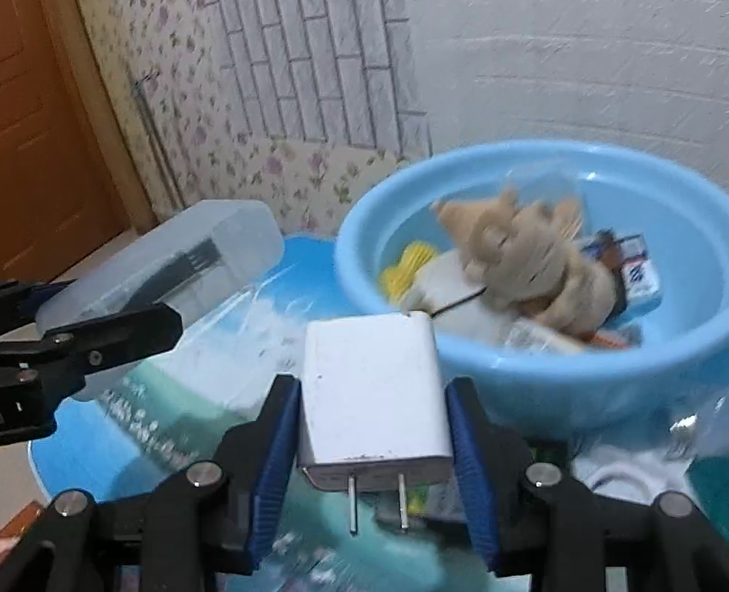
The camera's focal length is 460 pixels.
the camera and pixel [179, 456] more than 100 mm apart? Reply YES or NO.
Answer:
YES
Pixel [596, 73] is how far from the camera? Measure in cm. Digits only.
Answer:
57.7
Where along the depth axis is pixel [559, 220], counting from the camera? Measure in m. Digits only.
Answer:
0.314
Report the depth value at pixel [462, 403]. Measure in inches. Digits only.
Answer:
4.0
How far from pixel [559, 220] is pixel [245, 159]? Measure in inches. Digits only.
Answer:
46.1
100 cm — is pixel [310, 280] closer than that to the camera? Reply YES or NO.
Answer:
YES
